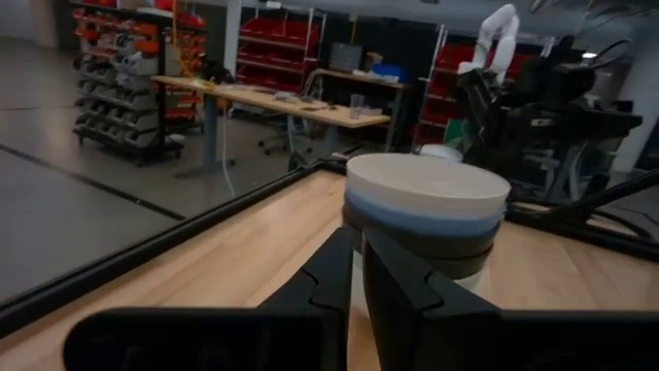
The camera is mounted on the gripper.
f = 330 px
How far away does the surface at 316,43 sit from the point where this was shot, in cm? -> 501.1 centimeters.
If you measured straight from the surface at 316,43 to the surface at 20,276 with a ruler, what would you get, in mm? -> 4476 millimeters.
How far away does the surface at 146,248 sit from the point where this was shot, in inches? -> 15.3 inches.
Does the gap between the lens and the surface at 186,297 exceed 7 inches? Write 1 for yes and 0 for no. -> 1
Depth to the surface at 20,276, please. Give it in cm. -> 162.4 centimeters.
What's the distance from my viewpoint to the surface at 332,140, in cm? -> 267.5 centimeters.
